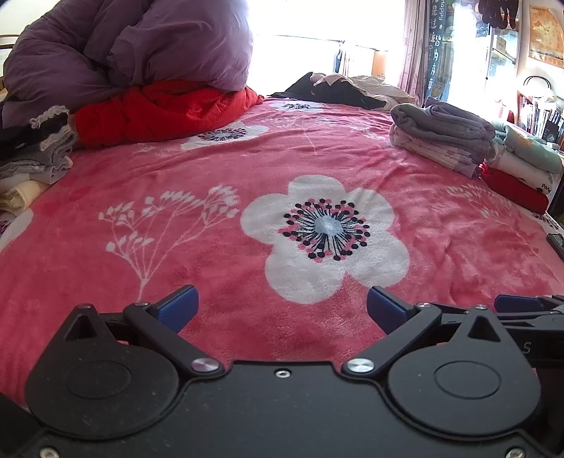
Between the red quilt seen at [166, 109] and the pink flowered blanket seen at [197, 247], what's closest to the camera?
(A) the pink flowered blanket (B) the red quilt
A
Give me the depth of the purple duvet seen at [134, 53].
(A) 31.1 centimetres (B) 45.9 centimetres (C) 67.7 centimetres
B
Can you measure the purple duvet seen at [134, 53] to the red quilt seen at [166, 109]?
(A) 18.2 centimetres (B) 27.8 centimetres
A
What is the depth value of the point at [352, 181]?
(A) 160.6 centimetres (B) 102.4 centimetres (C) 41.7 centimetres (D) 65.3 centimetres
C
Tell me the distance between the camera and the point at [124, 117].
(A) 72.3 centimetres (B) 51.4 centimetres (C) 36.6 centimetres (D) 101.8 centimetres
B
